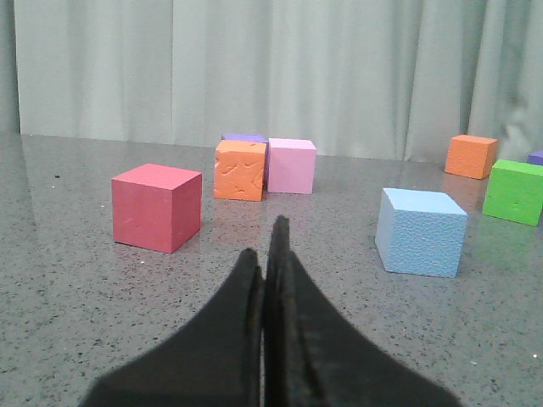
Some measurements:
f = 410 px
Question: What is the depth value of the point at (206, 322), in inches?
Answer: The z-distance from the camera to the point at (206, 322) is 2.9 inches.

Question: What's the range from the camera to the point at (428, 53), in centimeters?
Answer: Along the camera's viewing axis, the point at (428, 53) is 72.0 centimeters out.

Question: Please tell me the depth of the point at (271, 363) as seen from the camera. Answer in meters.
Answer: In camera coordinates, the point at (271, 363) has a depth of 0.086 meters.

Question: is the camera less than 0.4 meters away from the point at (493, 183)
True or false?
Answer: false

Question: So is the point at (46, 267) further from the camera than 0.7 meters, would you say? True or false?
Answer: false

